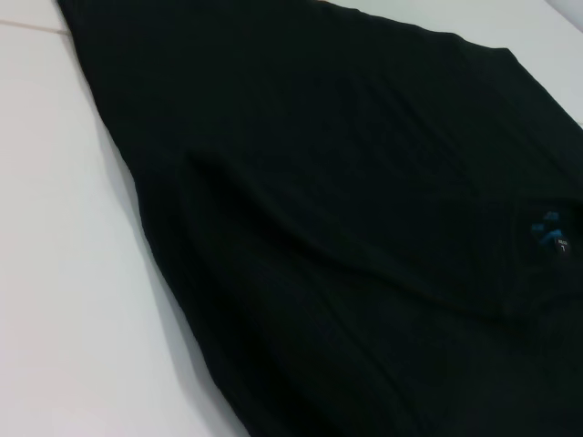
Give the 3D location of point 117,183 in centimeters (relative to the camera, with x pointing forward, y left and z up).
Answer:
(25.0, 7.5, 1.7)

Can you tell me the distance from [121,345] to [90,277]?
0.031 m

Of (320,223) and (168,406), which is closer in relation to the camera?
(168,406)

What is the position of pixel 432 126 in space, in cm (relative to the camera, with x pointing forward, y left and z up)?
(43.1, -11.4, 7.4)

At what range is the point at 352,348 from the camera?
22.6 centimetres

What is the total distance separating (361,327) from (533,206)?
231 millimetres

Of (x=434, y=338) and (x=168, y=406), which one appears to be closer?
(x=168, y=406)

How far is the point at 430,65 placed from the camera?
0.516 meters

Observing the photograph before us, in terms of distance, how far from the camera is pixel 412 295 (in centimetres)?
27.2

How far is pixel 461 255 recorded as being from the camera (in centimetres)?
32.7

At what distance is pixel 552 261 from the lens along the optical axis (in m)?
0.367

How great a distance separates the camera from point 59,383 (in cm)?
17.9

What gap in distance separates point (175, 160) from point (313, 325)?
0.344 ft

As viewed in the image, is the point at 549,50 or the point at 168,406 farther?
the point at 549,50

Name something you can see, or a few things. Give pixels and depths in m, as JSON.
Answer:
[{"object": "shirt", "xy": [363, 183], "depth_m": 0.337}]

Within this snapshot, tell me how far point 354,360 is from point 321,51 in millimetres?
282

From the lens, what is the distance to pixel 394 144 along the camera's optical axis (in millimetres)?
385

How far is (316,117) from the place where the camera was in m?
0.364
